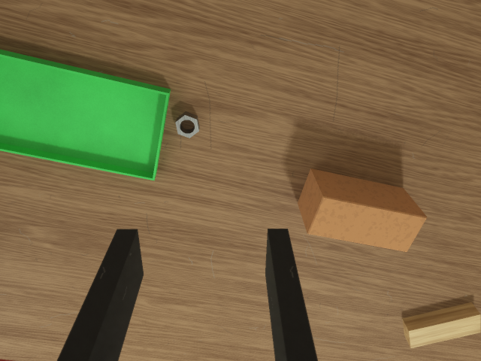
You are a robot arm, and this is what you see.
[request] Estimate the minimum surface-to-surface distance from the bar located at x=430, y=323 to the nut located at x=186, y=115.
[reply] 0.30 metres
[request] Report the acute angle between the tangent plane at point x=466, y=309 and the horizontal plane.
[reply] 90 degrees
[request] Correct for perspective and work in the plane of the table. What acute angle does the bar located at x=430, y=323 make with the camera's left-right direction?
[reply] 17 degrees
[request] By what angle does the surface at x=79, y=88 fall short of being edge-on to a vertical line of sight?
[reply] 90 degrees
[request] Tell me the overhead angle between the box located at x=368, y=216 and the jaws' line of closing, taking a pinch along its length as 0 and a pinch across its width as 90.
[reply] 14 degrees
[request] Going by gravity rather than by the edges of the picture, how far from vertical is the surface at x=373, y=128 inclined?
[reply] 90 degrees
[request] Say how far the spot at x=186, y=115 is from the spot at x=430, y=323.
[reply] 0.33 metres
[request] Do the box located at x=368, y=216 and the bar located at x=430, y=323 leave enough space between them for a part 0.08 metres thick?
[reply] yes
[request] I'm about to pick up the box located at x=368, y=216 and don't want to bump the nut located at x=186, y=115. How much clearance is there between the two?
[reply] 0.10 metres
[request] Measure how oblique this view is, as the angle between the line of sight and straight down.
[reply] 29 degrees
